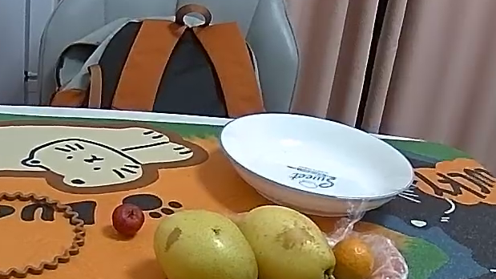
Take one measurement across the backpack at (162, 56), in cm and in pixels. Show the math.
Real size ≈ 33.6 cm
Edges: (64, 50), (254, 63)
Apparent size = sqrt((254 - 64)^2 + (63 - 50)^2) = 190 px
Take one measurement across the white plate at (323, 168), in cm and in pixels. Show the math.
Real size ≈ 19.5 cm
Edges: (220, 142), (405, 188)
Apparent size = sqrt((405 - 220)^2 + (188 - 142)^2) = 191 px
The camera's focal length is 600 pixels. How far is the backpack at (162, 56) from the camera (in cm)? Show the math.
Distance = focal length * real size / apparent size = 600 * 33.6 / 190 = 106.1 cm
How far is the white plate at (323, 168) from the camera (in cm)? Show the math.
Distance = focal length * real size / apparent size = 600 * 19.5 / 191 = 61.3 cm
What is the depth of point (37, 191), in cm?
54.7
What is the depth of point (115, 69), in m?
0.97
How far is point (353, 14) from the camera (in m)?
1.79
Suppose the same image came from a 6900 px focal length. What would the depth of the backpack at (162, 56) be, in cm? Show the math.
Distance = focal length * real size / apparent size = 6900 * 33.6 / 190 = 1220.2 cm
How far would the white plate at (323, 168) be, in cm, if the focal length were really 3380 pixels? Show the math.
Distance = focal length * real size / apparent size = 3380 * 19.5 / 191 = 345.1 cm
